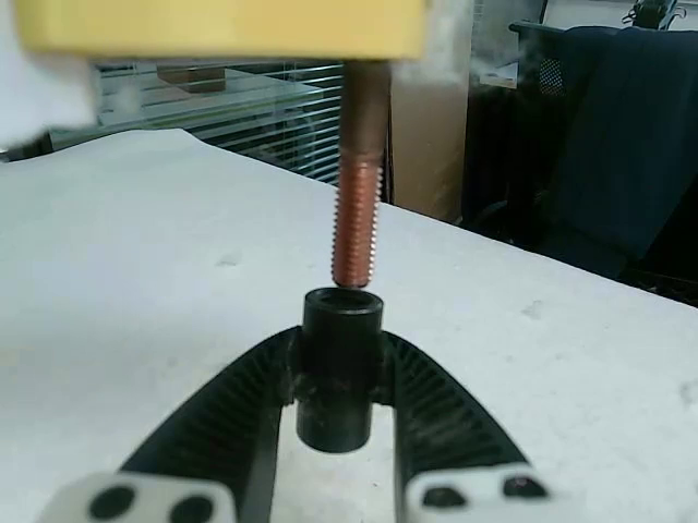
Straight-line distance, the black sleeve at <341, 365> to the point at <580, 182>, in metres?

Around 0.43 metres.

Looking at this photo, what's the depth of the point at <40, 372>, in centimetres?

Around 29 centimetres.

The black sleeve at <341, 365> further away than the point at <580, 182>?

No.

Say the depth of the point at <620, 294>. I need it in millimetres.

Around 409 millimetres.

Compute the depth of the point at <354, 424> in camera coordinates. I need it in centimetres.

Around 13 centimetres.

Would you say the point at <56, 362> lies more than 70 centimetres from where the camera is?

No.

